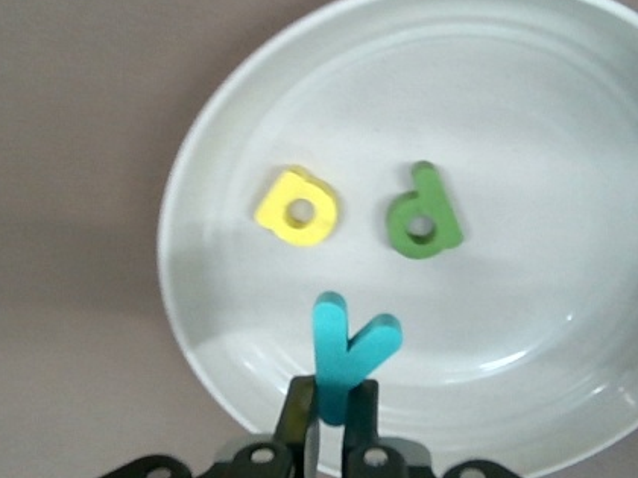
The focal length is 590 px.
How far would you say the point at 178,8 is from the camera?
0.185m

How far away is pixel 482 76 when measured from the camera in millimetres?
182

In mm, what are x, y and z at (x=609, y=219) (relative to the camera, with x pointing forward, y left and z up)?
(203, -105, 7)

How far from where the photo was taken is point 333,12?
0.158 m

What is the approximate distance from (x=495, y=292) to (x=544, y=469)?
77 mm

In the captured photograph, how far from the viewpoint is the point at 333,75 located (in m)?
0.185

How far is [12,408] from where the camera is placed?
26.8 cm

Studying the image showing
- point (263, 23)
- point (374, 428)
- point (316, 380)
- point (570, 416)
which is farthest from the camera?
point (570, 416)

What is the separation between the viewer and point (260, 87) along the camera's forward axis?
0.176 m

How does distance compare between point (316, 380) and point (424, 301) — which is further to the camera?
point (424, 301)

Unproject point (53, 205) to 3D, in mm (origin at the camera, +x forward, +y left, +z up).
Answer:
(220, 95, 12)

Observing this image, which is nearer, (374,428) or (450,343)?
(374,428)

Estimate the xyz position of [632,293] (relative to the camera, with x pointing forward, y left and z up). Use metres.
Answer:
(0.212, -0.118, -0.021)

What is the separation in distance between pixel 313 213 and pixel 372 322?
0.209ft

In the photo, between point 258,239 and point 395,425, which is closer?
point 258,239

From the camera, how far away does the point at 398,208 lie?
0.667ft

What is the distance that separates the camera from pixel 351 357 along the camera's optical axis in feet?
0.506

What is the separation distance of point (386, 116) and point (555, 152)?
0.195 ft

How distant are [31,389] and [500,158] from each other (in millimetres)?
213

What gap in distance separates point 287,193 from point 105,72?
7.1 cm

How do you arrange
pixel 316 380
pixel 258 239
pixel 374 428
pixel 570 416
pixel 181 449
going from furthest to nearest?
pixel 181 449, pixel 570 416, pixel 258 239, pixel 316 380, pixel 374 428

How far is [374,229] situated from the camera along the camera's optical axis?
0.212 meters

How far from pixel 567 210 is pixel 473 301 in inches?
1.96
